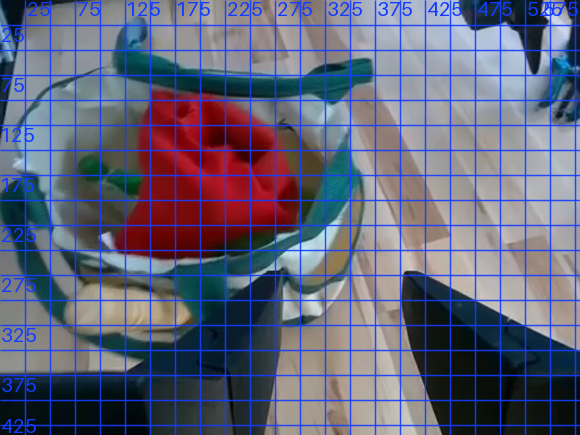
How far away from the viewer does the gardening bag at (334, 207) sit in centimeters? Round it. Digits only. 20
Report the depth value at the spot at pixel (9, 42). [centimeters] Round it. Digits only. 48
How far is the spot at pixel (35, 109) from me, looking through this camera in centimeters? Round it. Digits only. 23
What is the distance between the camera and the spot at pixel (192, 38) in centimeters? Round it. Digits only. 49
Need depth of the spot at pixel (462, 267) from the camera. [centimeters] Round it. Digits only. 33
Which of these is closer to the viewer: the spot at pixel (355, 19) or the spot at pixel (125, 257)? spot at pixel (125, 257)
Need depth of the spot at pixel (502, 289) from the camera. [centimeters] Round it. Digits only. 32
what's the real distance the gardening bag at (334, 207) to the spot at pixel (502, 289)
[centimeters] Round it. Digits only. 21
